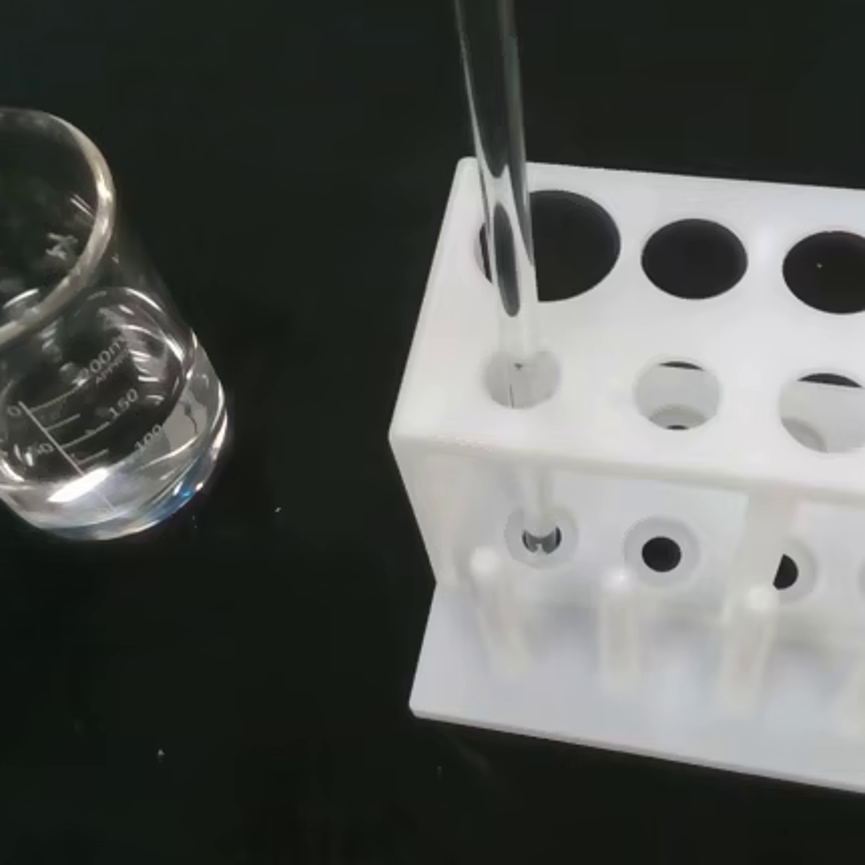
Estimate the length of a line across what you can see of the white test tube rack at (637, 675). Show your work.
Actual size ≈ 13.1 cm
Edge pixels: (751, 772), (798, 188)
Size in the image = √((798 - 751)² + (772 - 188)²) = 586 px
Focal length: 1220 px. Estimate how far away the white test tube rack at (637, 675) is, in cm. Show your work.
Depth = focal length × actual size / size in the image = 1220 × 13.1 / 586 = 27.3 cm
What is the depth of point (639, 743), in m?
0.284
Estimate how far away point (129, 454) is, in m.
0.297
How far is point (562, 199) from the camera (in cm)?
26.3
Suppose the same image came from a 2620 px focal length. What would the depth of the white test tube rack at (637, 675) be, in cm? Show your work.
Depth = focal length × actual size / size in the image = 2620 × 13.1 / 586 = 58.6 cm
